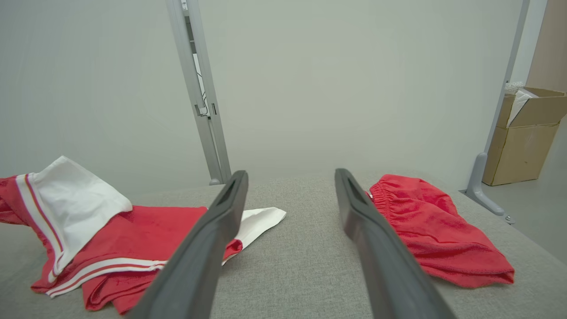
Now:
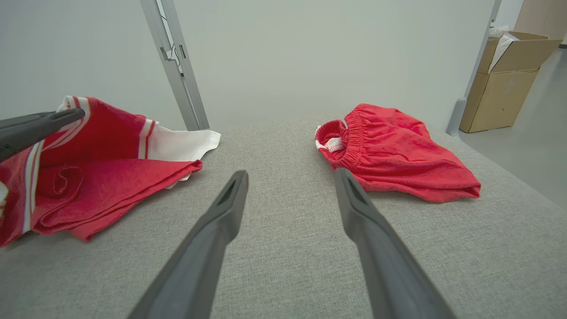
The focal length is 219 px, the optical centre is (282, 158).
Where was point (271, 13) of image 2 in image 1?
[295, 77]
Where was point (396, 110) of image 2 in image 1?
[420, 180]
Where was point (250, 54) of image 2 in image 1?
[273, 112]
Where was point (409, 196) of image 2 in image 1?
[441, 279]
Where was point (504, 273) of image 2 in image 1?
out of view
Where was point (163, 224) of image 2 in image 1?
hidden
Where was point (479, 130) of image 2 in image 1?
[503, 183]
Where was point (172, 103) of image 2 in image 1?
[198, 153]
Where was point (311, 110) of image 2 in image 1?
[329, 162]
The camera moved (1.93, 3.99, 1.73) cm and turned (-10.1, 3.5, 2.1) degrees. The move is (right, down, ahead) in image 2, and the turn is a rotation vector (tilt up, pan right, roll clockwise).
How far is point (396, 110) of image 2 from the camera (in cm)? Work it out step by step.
Same point in image 1: (420, 180)
Lens distortion: small
Corrected for the turn = (420, 180) rotated by (10.1, -3.5, -2.1) degrees = (402, 137)
Shift in y = 137 - 110 = 27 px
Pixels from centre = 137 - 158 = -21 px
Depth = (focal length * move down - pixels from centre * move ahead) / shift = (219 * 3.99 - (-21) * 1.73) / 27 = (873.81 - (-36.33)) / 27 = 910.14 / 27 = 33.7 cm
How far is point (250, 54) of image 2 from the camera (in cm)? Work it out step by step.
Same point in image 1: (273, 112)
Lens distortion: small
Corrected for the turn = (273, 112) rotated by (10.1, -3.5, -2.1) degrees = (256, 70)
Shift in y = 70 - 54 = 16 px
Pixels from centre = 70 - 158 = -88 px
Depth = (focal length * move down - pixels from centre * move ahead) / shift = (219 * 3.99 - (-88) * 1.73) / 16 = (873.81 - (-152.24)) / 16 = 1026.05 / 16 = 64.1 cm
